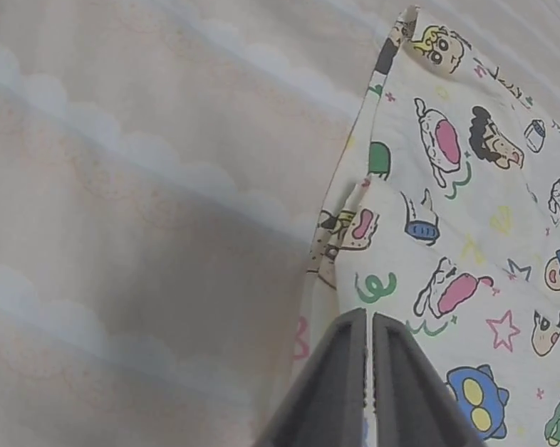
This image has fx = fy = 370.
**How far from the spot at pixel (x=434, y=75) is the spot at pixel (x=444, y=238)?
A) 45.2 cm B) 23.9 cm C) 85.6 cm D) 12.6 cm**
D)

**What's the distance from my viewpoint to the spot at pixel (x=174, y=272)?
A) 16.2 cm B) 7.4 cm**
A)

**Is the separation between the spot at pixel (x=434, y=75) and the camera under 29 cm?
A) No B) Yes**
B)

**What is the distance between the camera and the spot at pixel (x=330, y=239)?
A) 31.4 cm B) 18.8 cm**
B)

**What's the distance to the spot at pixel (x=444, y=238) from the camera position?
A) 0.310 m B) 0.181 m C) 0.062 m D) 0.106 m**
B)

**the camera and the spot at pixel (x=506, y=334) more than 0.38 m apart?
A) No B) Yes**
A)

